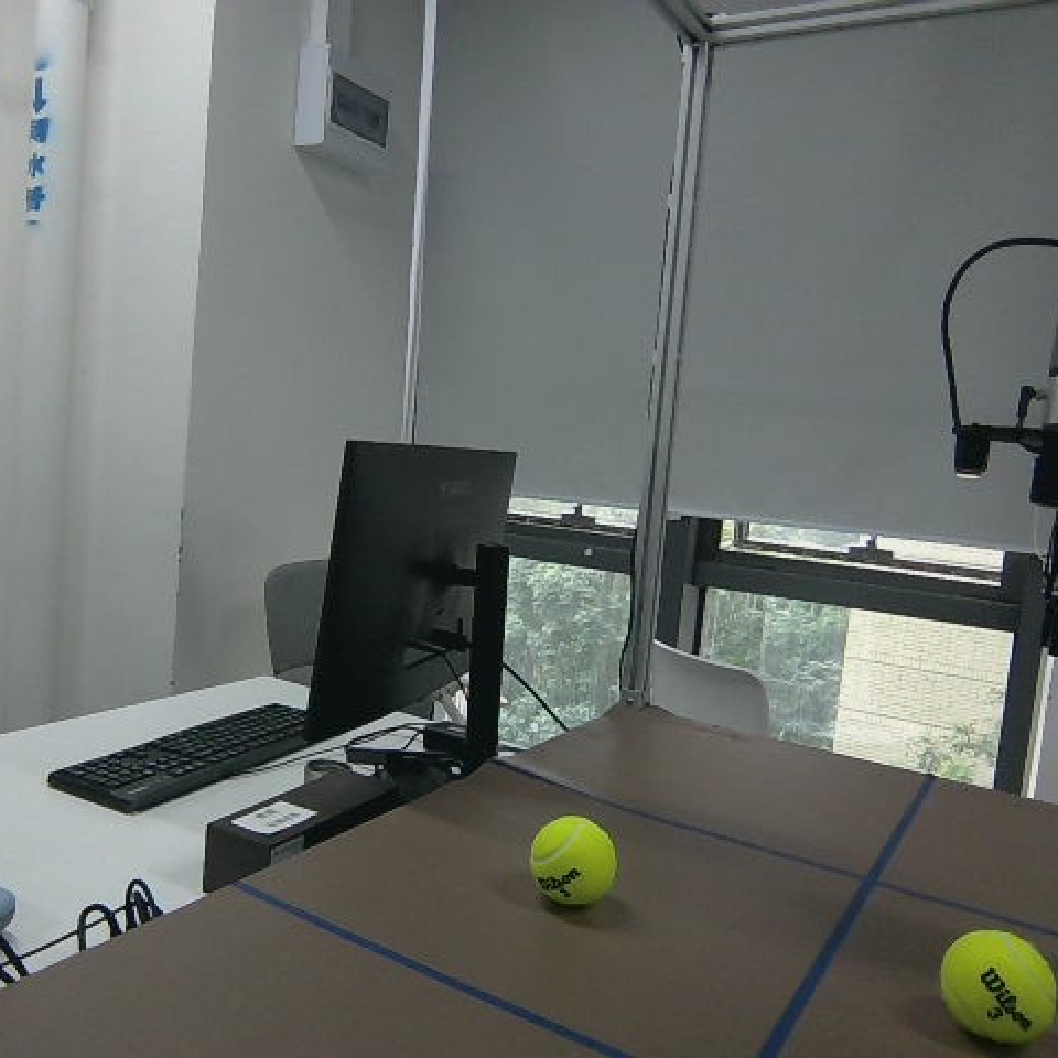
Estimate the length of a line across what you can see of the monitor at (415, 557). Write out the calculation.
True span ≈ 30.3 cm
Edges: (403, 709), (425, 445)
Span in pixels = √((425 − 403)² + (709 − 445)²) = 265 px
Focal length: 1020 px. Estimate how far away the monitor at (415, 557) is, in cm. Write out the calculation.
Distance = focal length × true span / span in pixels = 1020 × 30.3 / 265 = 116.6 cm
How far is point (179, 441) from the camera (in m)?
2.376
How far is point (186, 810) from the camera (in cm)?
126.2
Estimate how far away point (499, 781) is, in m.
1.181
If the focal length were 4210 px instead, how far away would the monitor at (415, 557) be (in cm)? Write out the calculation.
Distance = focal length × true span / span in pixels = 4210 × 30.3 / 265 = 481.4 cm
